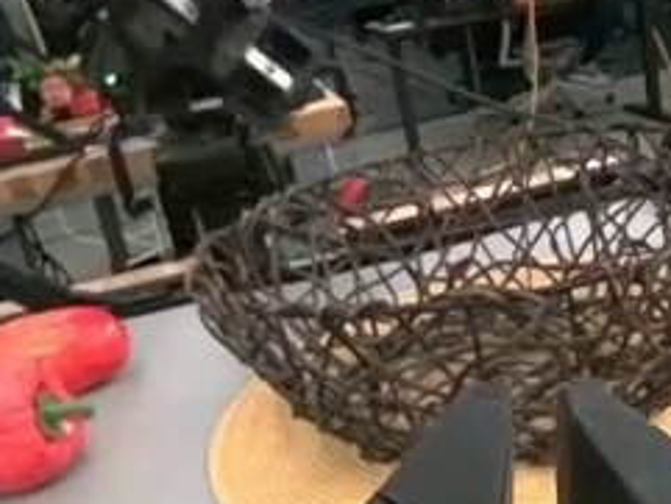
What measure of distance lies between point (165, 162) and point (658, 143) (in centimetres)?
36.5

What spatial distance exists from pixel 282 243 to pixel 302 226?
2.0 centimetres

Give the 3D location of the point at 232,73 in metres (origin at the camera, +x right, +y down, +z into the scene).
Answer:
(-0.061, -0.109, 0.573)

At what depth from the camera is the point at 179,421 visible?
0.57 m

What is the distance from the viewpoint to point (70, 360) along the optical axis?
24.28 inches

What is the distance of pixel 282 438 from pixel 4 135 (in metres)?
1.51

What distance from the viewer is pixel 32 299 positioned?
2.427ft

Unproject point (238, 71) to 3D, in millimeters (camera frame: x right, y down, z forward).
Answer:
(-57, -111, 572)

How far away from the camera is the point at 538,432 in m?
0.40

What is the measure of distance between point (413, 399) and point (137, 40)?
0.30m

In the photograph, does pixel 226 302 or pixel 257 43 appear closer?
pixel 226 302

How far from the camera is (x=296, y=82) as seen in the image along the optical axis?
587 millimetres

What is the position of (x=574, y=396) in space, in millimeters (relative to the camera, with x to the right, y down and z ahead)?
(26, 16, 95)

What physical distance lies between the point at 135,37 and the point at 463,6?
3.71 m

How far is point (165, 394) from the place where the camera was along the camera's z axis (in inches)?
24.13

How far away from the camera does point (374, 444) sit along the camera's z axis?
442 millimetres

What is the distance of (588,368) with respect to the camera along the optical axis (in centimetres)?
38.2

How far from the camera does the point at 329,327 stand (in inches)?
15.00

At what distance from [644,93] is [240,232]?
178.35 inches
